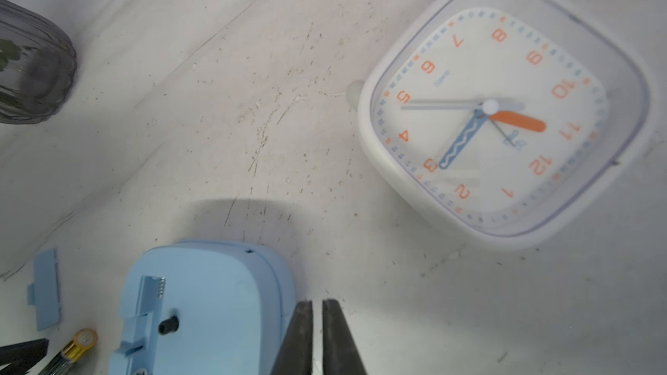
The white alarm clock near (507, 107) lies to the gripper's right.
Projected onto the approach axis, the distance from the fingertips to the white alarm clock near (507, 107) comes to 1.7in.
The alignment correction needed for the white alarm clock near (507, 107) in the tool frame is 3.1in to the right and 2.4in up.
